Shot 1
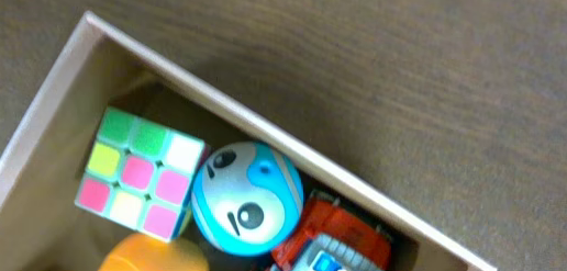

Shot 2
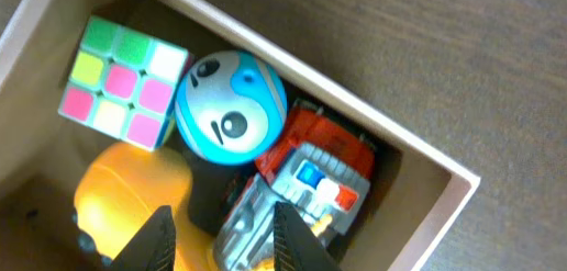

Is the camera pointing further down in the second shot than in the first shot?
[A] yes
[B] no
[A] yes
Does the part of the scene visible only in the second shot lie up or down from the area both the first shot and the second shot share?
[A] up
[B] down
[B] down
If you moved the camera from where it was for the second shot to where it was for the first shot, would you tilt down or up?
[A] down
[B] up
[B] up
